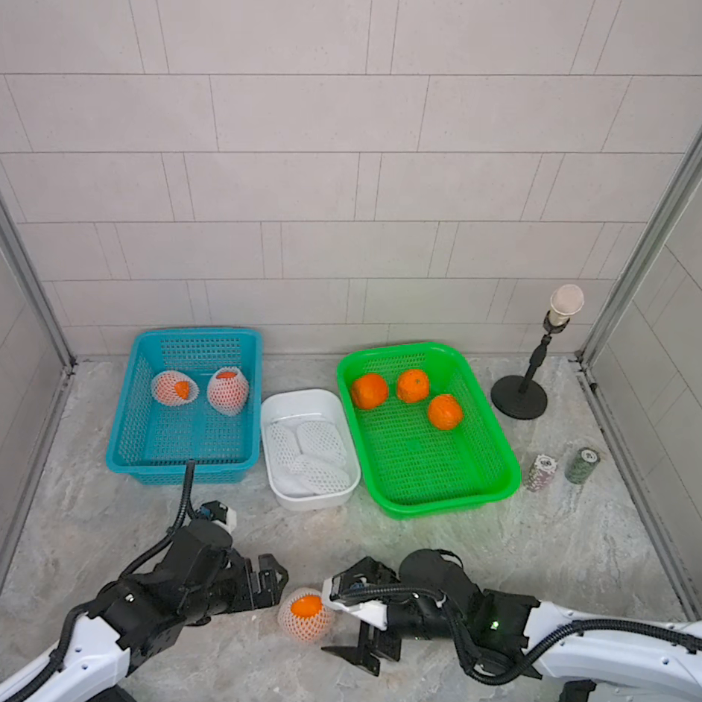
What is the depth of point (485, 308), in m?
1.17
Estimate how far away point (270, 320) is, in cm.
118.9
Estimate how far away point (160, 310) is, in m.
1.17
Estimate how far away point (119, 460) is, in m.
0.95
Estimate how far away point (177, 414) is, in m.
1.11
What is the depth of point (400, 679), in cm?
80.5
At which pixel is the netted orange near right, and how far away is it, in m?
(370, 390), 1.081 m
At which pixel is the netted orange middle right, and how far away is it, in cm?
(413, 385), 109.6 cm
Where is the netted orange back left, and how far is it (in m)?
(174, 383), 1.076 m
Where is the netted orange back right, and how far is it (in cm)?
(227, 388), 106.5 cm
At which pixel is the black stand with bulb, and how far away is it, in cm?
(523, 397), 113.4 cm
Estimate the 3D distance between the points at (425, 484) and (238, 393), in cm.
39.3
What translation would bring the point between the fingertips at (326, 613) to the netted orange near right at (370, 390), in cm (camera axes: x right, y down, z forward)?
9.8, -31.7, 31.5
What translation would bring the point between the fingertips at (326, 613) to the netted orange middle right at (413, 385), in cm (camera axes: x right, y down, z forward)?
18.6, -32.8, 33.0
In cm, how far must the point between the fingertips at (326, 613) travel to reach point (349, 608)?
11.1
